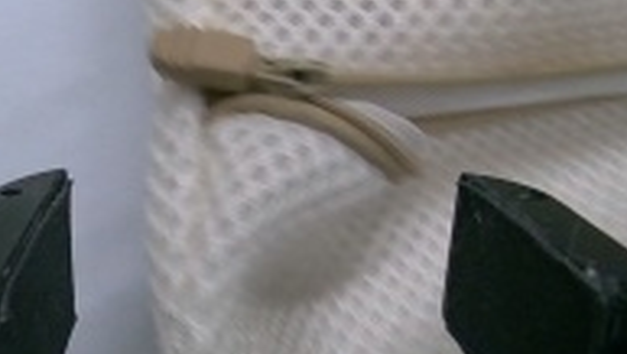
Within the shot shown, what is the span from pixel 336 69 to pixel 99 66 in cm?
4.9

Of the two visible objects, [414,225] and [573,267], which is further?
[414,225]

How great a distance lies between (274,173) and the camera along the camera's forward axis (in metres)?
0.111

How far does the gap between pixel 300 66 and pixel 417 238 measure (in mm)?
38

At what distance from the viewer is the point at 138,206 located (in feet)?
0.433

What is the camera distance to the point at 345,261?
0.405 feet

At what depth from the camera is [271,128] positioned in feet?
0.391

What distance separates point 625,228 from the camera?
149 millimetres

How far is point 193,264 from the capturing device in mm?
100

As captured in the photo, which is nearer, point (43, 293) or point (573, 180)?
point (43, 293)

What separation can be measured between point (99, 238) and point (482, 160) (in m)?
0.079

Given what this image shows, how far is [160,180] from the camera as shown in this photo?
11.1 cm

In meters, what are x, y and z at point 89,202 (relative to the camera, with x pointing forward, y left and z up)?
(0.131, 0.043, -0.005)

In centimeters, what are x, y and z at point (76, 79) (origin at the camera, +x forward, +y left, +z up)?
(14.1, 4.9, 2.0)

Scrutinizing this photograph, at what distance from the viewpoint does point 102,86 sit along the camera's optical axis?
142 millimetres

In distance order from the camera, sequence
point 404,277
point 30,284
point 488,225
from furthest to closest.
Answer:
point 404,277 → point 488,225 → point 30,284

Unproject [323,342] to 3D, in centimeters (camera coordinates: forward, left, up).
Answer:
(11.5, -0.1, -2.7)

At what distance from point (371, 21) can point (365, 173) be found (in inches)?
1.62

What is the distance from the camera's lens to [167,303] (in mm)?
98

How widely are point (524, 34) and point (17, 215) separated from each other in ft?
0.401

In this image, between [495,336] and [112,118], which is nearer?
[495,336]

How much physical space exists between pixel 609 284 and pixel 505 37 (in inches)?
3.81

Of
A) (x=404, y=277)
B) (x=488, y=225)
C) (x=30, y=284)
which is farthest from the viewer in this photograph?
(x=404, y=277)
